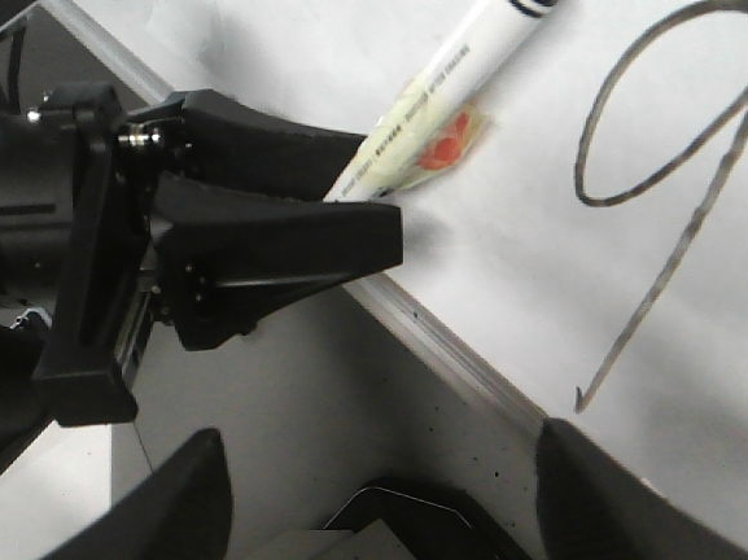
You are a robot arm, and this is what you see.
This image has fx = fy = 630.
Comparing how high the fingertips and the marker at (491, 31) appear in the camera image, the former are lower.
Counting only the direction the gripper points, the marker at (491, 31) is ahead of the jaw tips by 8 cm.
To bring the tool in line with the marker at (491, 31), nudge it right.
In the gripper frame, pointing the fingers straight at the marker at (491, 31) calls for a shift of 3 cm right and 8 cm up.
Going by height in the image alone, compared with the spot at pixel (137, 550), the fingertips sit higher.
